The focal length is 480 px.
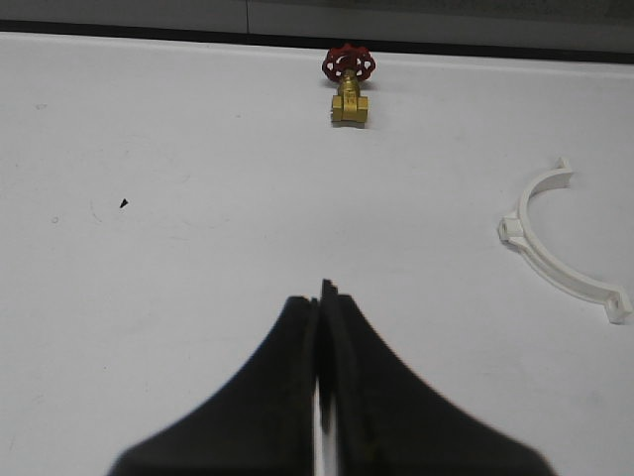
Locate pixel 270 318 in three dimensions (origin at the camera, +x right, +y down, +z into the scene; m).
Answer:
(-0.033, 0.073, 0.344)

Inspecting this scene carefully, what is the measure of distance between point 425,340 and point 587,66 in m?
0.402

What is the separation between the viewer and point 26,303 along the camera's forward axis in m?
0.339

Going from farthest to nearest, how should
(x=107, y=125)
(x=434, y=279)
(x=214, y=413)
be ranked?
(x=107, y=125), (x=434, y=279), (x=214, y=413)

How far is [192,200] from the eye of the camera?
1.321ft

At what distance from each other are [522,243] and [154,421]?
0.956 feet

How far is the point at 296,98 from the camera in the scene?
48.9cm

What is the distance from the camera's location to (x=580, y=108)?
50.5cm

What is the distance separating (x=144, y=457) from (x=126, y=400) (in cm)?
28.1

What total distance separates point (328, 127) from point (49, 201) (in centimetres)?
24.8

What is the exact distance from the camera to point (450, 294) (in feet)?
1.194

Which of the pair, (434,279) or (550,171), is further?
(550,171)

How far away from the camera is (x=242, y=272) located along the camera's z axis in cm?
36.5

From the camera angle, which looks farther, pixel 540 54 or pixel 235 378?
pixel 540 54

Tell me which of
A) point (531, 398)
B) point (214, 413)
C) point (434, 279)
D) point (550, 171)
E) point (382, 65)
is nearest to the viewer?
point (214, 413)

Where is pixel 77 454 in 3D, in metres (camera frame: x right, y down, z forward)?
(-0.140, 0.139, 0.285)

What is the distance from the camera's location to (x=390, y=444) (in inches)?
2.42

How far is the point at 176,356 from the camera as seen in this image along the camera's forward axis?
0.323m

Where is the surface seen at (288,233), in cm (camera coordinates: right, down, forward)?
(-2.3, 1.4, 38.9)

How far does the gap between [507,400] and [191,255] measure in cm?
24.3

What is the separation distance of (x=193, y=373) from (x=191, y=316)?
0.040 meters

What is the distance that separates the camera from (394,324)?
34.6 cm
